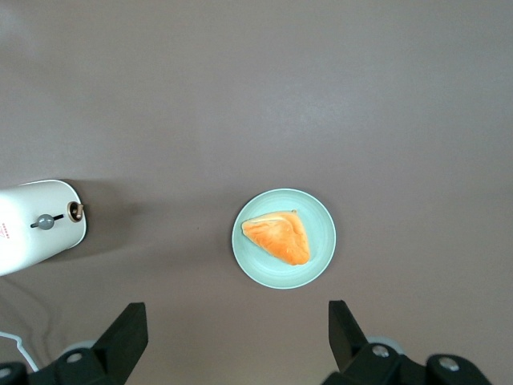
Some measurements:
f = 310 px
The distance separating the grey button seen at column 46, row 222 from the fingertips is 44.0 cm.
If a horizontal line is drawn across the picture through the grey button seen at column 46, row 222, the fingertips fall below it.
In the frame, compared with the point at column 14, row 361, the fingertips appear higher.
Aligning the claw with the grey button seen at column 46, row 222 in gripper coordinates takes 31.5 cm left and 3.0 cm down.
